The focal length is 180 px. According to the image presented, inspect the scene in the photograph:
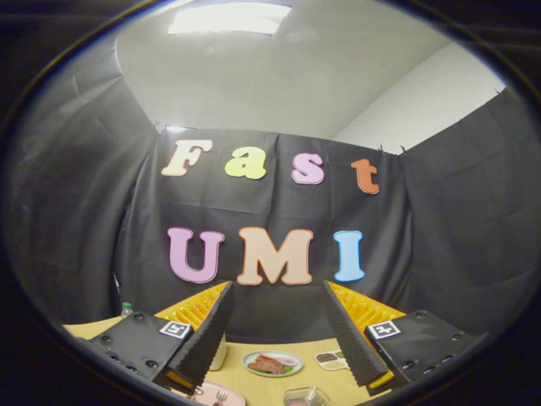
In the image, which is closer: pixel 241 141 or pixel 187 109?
pixel 241 141

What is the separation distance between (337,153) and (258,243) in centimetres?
74.8

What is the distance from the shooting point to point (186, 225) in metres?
0.86

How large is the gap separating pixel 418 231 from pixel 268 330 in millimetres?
940

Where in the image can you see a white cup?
(221, 354)

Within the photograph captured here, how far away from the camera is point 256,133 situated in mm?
1104

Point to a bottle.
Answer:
(127, 309)

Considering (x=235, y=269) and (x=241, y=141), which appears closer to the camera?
(x=235, y=269)

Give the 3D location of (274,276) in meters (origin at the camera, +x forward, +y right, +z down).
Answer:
(0.761, 0.011, 0.374)

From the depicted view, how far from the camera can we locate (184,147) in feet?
3.50

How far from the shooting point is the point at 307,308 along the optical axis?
70.5 centimetres

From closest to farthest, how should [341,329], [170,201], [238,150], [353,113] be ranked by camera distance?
[341,329], [170,201], [238,150], [353,113]

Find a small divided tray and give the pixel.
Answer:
(332, 359)

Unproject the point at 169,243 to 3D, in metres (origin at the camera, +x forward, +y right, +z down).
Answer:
(0.824, -0.522, 0.228)

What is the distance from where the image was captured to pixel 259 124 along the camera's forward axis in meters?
2.31

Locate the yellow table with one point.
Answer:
[259,389]

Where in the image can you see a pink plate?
(233,396)

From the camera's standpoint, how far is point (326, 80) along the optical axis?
1490mm

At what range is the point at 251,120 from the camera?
7.379ft

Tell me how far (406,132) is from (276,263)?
1.43 metres

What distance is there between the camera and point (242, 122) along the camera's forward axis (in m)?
2.28

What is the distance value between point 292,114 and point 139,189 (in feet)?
6.45
